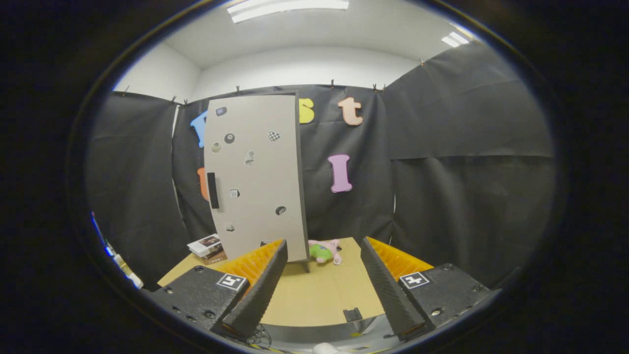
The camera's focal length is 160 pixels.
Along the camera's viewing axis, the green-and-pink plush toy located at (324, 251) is 29.4 inches out.
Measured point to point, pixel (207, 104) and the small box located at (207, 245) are 47.5 inches apart.
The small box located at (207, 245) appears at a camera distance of 26.9 inches.
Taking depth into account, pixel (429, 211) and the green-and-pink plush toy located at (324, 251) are 28.7 inches apart.
